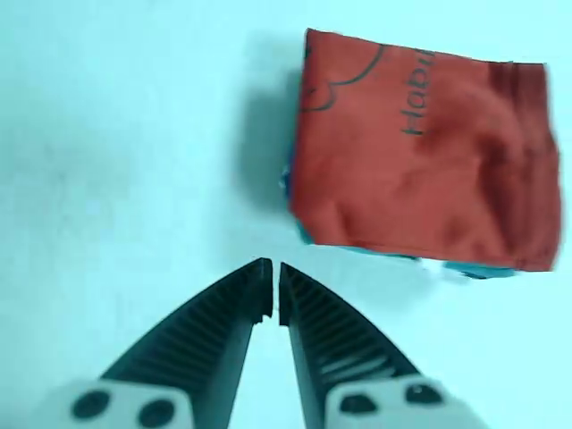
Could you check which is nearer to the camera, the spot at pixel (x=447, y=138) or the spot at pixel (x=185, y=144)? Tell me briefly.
The spot at pixel (x=447, y=138) sits closer.
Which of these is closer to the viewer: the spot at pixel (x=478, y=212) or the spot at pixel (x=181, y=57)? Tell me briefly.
The spot at pixel (x=478, y=212) is the nearer one.
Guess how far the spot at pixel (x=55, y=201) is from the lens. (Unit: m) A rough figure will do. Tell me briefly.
About 0.28 m.
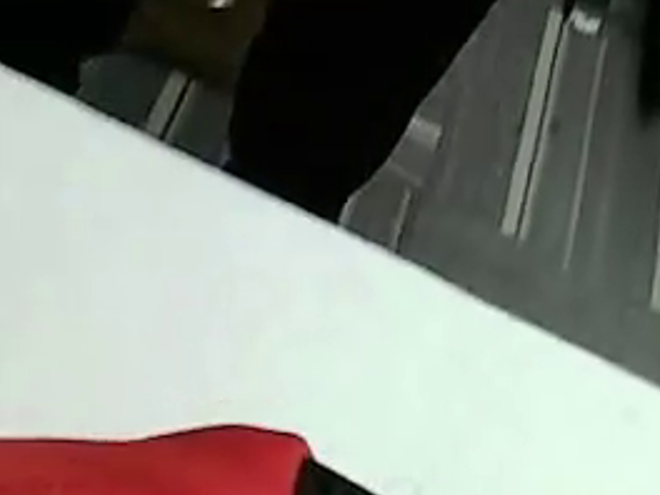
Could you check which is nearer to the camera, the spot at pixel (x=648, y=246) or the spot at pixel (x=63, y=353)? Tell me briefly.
The spot at pixel (x=63, y=353) sits closer.
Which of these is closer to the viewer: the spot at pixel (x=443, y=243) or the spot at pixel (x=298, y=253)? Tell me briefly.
The spot at pixel (x=298, y=253) is the nearer one.
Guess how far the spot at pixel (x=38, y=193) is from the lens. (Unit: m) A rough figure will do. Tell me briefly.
About 0.43 m.
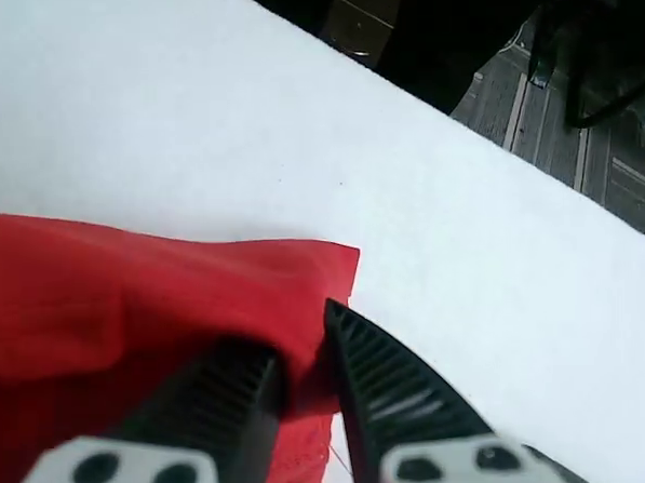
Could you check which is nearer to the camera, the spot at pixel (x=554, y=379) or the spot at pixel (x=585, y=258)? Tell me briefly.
The spot at pixel (x=554, y=379) sits closer.
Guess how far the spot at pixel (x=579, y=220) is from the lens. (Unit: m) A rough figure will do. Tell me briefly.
About 0.25 m.
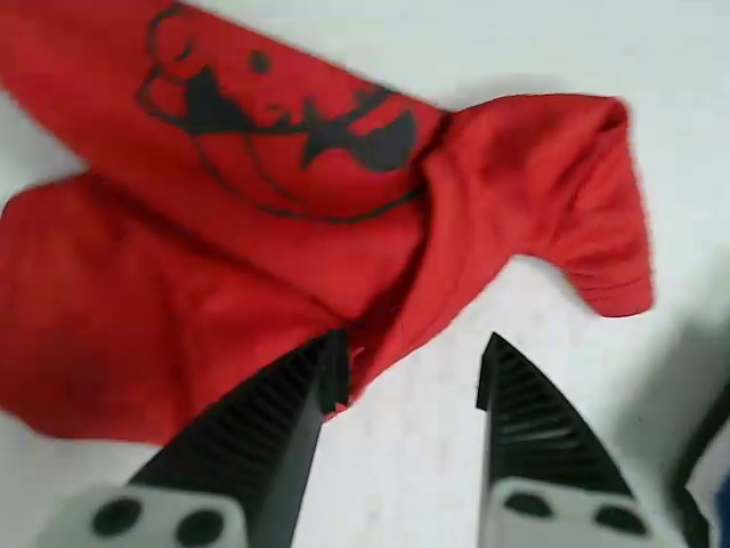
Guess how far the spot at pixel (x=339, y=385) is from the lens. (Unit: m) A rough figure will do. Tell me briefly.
About 0.13 m.
